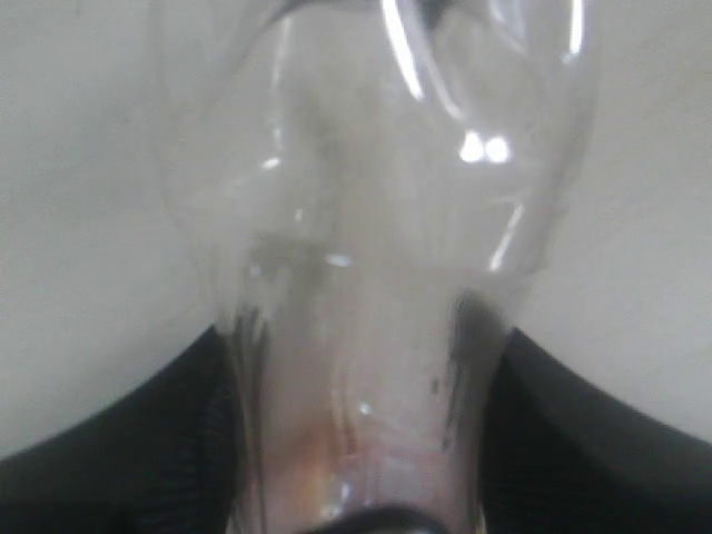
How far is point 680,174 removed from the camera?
0.449 ft

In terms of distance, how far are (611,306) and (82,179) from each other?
5.13 inches

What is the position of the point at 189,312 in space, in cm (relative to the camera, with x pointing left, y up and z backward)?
(3.7, -1.6, -12.4)

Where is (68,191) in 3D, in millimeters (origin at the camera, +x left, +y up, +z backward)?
(57, 10, -110)

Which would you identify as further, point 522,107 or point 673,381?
point 673,381

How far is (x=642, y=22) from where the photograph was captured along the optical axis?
0.122 m

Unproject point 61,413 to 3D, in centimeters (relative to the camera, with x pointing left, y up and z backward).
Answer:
(6.6, -3.9, -12.5)

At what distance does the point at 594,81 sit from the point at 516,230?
0.123ft

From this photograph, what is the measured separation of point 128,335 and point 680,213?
13.7 centimetres

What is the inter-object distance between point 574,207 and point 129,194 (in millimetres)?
102

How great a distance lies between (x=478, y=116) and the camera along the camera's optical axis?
126 millimetres

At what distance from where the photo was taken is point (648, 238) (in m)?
0.141

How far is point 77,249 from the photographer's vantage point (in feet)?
0.374

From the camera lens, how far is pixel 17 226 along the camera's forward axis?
0.362 feet

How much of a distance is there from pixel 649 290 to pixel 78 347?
0.141m

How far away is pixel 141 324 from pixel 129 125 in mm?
43

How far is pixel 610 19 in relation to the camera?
0.120 meters

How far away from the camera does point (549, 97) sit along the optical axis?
125 mm

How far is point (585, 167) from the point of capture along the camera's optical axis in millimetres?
131
